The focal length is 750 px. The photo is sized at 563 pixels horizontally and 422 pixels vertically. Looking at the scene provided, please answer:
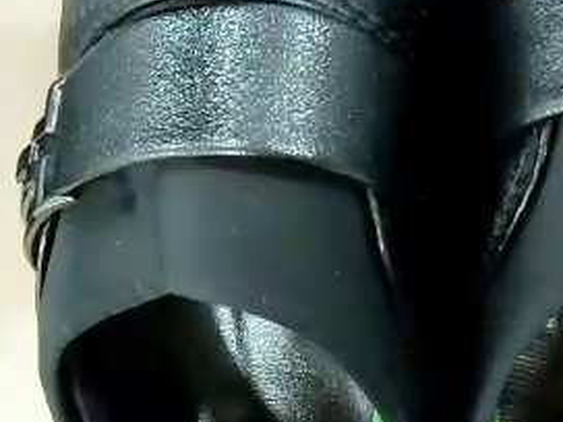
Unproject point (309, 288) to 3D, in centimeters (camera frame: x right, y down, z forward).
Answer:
(0.3, 1.0, 9.5)

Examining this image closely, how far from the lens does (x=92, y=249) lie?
0.102 m

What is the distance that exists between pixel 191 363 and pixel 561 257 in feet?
0.247

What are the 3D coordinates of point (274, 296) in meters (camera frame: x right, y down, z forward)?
(-0.001, 0.011, 0.094)

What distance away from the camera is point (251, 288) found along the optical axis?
94 mm

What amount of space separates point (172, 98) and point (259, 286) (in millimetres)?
28

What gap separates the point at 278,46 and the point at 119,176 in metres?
0.028

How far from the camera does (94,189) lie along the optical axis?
4.11 inches

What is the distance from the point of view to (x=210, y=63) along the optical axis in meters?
0.101

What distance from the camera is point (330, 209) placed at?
9.8 centimetres

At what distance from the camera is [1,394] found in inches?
12.36

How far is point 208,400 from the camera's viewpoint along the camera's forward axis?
0.453ft

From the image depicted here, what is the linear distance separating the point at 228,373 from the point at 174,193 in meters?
0.052

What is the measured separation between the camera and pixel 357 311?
97 millimetres

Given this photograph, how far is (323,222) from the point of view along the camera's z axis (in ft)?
0.319

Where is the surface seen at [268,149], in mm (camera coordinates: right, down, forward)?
(-2, -8, 96)
